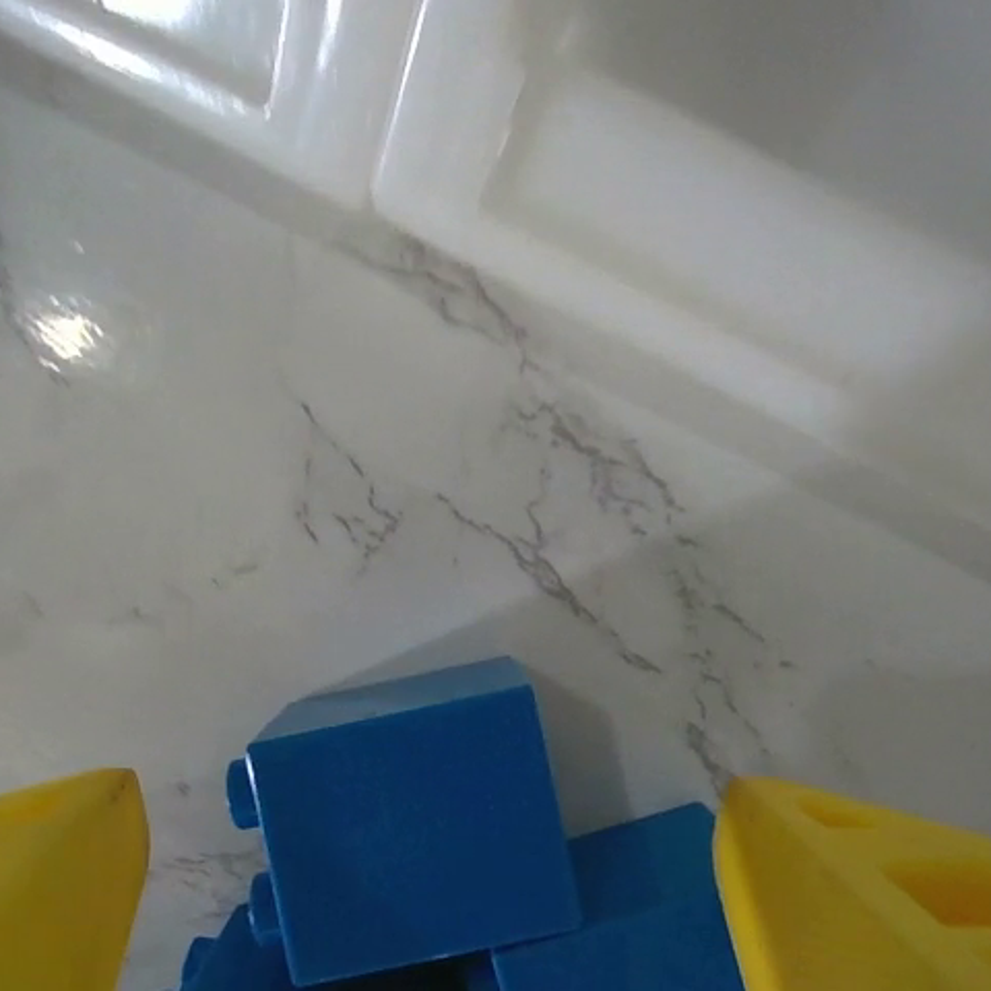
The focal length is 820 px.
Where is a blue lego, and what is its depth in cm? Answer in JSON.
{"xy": [228, 961], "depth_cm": 11.4}
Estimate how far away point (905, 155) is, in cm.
13.8
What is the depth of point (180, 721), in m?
0.137
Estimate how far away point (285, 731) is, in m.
0.109
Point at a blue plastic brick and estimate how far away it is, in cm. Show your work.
Location: (401, 795)
Endpoints: (267, 850), (554, 791)
Span in pixels = √((554 - 267)² + (850 - 791)²) = 293 px
Physical span ≈ 3.8 cm
Depth = focal length × physical span / span in pixels = 820 × 3.8 / 293 = 10.6 cm
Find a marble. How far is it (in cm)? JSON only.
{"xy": [141, 465], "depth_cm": 14.0}
